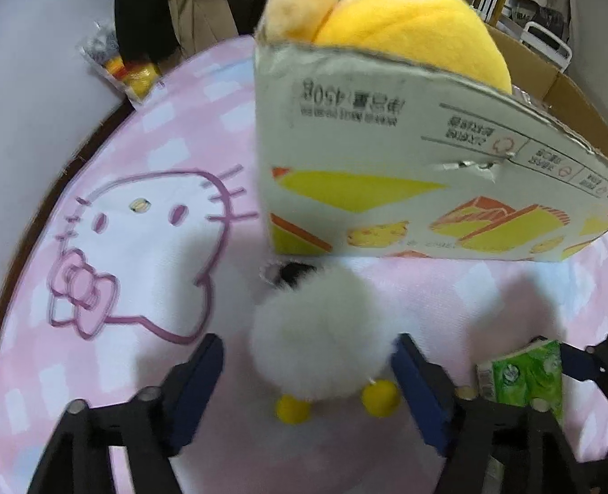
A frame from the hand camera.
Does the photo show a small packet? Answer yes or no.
Yes.
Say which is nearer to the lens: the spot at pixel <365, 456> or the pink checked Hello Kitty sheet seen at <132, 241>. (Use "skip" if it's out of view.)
spot at pixel <365, 456>
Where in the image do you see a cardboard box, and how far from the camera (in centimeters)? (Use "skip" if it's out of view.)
<401, 196>, 10 centimetres
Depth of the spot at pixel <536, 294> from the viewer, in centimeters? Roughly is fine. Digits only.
15
